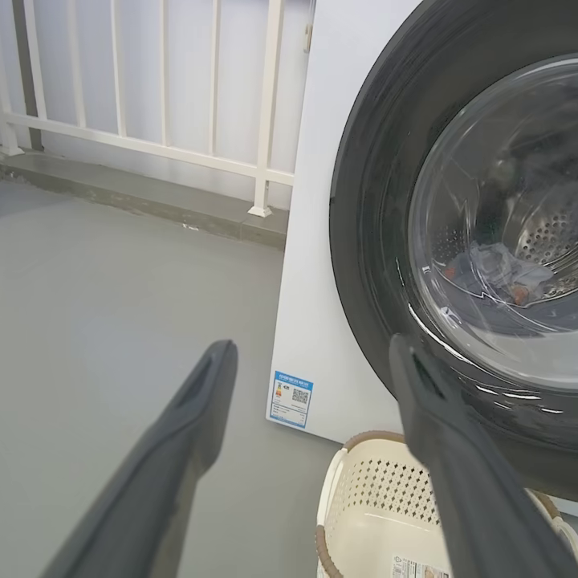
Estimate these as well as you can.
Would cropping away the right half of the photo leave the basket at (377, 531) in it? no
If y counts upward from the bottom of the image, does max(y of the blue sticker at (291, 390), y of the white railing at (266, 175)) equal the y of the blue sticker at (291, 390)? no
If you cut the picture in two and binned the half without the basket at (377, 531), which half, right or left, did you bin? left
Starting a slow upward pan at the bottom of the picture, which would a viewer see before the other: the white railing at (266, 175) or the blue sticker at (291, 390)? the blue sticker
